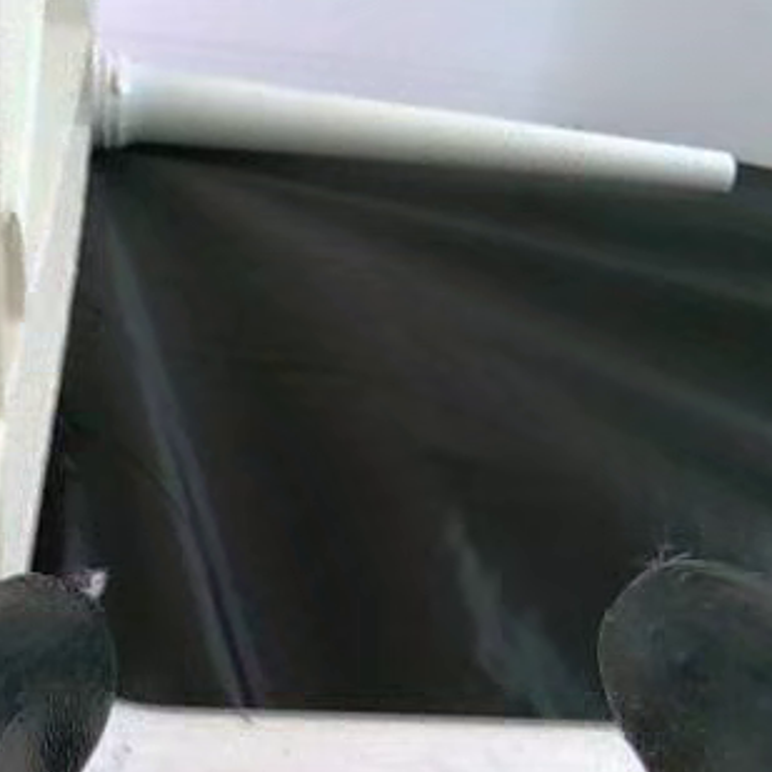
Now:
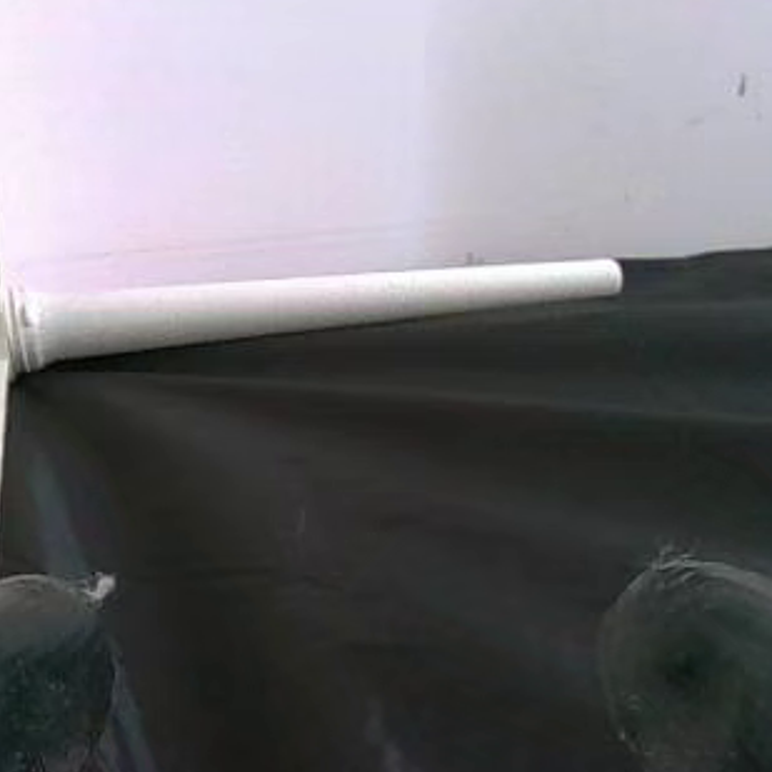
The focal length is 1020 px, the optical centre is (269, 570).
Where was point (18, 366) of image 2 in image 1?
[98, 136]
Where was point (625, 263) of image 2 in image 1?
[740, 163]
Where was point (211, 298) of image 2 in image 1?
[313, 107]
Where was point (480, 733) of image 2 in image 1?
[562, 556]
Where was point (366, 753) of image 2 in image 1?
[443, 553]
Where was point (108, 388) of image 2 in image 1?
[195, 178]
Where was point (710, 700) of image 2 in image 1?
on the gripper
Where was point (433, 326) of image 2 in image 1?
[537, 183]
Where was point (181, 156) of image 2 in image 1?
out of view
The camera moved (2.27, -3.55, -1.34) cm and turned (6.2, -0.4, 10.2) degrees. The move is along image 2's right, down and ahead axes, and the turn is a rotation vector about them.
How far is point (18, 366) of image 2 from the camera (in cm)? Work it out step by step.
Match in image 1: (98, 136)
Lens distortion: small
Corrected for the turn = (98, 136) rotated by (-6.2, 0.4, -10.2) degrees = (50, 296)
Disparity in y = 296 - 366 = -70 px
Pixels from centre = 296 - 570 = -274 px
Depth = (focal length * move down - pixels from centre * move ahead) / disparity = (1020 * (-3.55) - (-274) * (-1.34)) / (-70) = (-3621 - 367.16) / (-70) = -3988.16 / (-70) = 57.0 cm
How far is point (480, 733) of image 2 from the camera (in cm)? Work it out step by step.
Match in image 1: (562, 556)
Lens distortion: small
Corrected for the turn = (562, 556) rotated by (-6.2, 0.4, -10.2) degrees = (573, 614)
Disparity in y = 614 - 733 = -119 px
Pixels from centre = 614 - 570 = 44 px
Depth = (focal length * move down - pixels from centre * move ahead) / disparity = (1020 * (-3.55) - 44 * (-1.34)) / (-119) = (-3621 - (-58.96)) / (-119) = -3562.04 / (-119) = 29.9 cm
